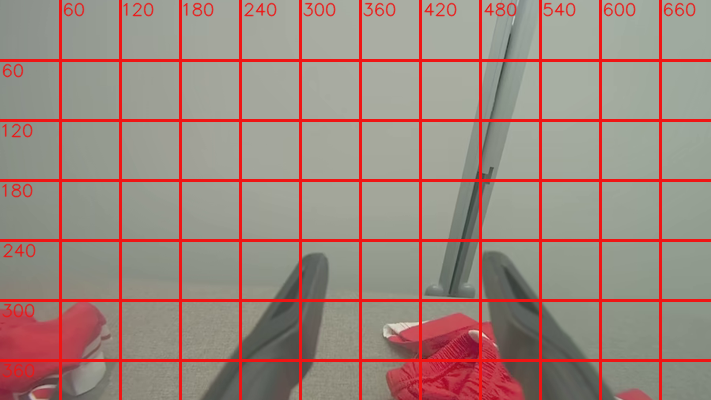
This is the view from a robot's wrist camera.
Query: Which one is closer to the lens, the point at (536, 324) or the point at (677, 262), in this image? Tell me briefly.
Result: Going with the point at (536, 324).
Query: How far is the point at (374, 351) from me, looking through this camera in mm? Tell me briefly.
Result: Around 353 mm.
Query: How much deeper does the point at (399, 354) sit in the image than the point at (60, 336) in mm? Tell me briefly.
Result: Roughly 98 mm farther from the camera.
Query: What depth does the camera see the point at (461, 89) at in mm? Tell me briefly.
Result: Somewhere near 675 mm.
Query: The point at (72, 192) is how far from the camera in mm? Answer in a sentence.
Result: The camera is 663 mm from the point at (72, 192).
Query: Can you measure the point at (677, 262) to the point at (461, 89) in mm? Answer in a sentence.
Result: It's about 687 mm.
